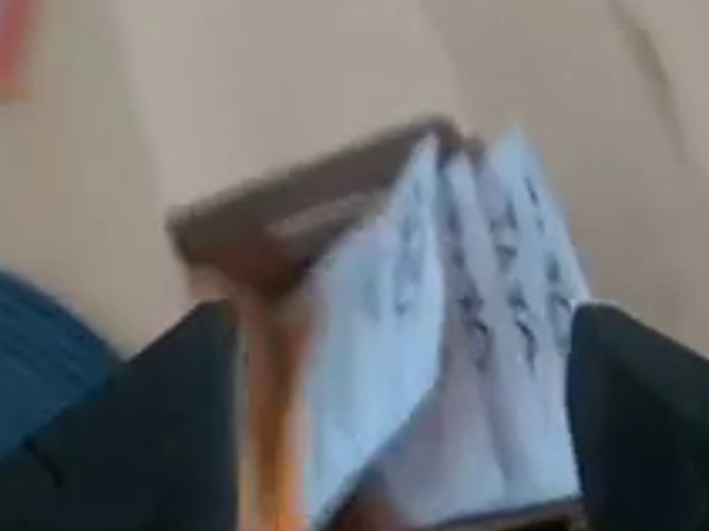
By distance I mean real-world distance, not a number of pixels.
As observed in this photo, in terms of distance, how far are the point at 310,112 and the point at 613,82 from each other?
3.37 inches

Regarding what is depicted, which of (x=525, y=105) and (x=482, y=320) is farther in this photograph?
(x=525, y=105)

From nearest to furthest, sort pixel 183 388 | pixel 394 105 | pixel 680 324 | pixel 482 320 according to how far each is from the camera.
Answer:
pixel 183 388
pixel 482 320
pixel 680 324
pixel 394 105

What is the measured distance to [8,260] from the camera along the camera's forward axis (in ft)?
1.114

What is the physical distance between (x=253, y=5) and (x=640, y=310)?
0.149 meters

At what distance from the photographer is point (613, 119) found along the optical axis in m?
0.288

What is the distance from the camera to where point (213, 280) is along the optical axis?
0.850 ft

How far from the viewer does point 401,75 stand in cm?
31.1

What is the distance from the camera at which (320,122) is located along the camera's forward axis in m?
0.316

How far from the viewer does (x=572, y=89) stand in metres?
0.294

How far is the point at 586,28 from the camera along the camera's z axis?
297 mm

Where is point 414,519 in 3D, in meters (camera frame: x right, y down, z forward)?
(0.012, 0.051, 0.226)

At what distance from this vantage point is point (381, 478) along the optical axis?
0.229 m

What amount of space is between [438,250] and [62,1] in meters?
0.199

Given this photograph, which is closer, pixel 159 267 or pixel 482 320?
pixel 482 320

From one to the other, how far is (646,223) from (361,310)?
91 mm

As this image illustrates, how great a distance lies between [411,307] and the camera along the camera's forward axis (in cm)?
22.0

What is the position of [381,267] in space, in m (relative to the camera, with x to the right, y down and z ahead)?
(0.005, 0.000, 0.224)

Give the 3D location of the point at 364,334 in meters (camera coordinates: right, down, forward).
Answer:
(0.002, 0.014, 0.224)

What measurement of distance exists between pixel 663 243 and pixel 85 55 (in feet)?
0.627

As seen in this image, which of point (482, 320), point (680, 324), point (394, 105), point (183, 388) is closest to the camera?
point (183, 388)
